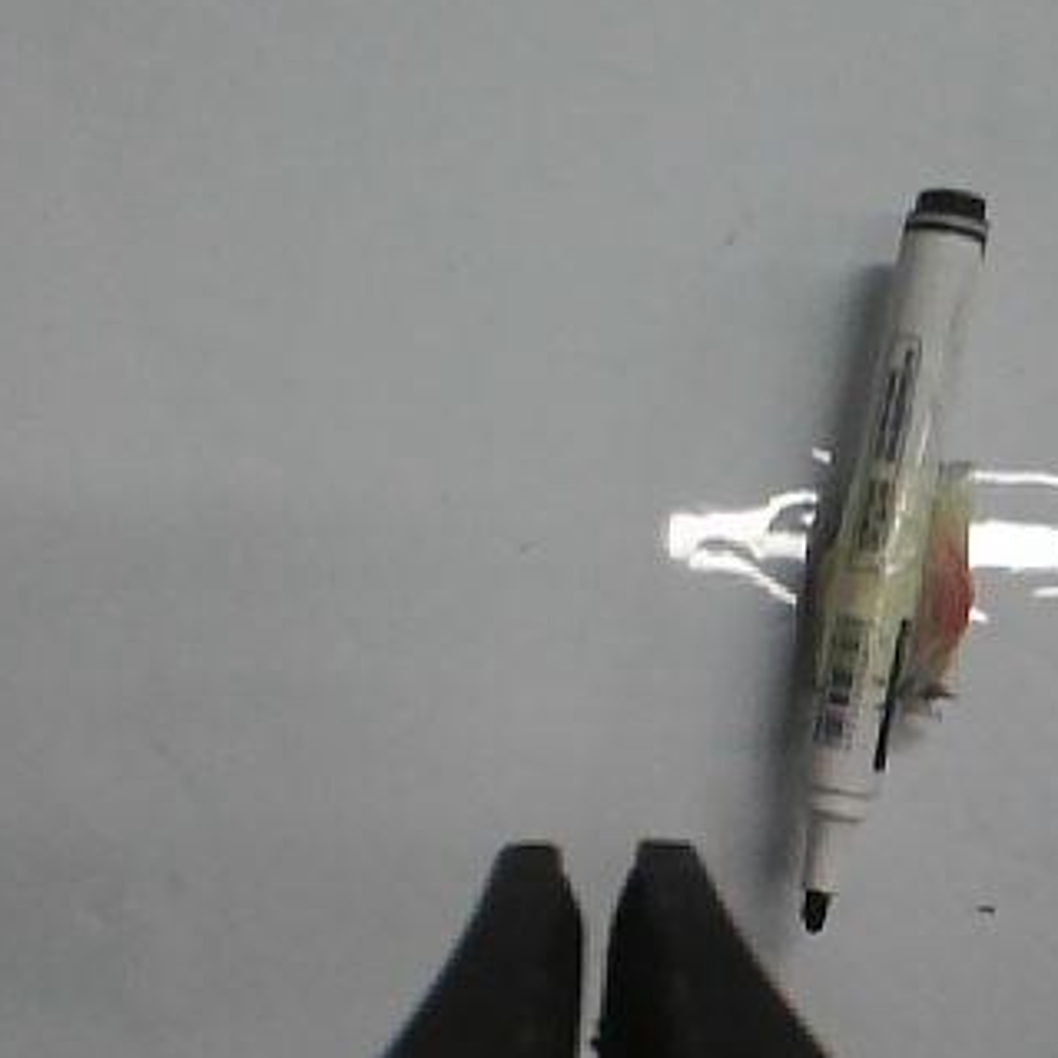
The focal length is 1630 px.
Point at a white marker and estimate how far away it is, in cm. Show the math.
Position in the image: (870, 572)
Edges: (803, 908), (946, 189)
Size in pixels = √((946 − 803)² + (908 − 189)²) = 733 px
True size ≈ 13.3 cm
Depth = focal length × true size / size in pixels = 1630 × 13.3 / 733 = 29.6 cm
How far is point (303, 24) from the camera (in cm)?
31.7
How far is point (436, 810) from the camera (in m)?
0.312
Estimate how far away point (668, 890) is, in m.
0.105
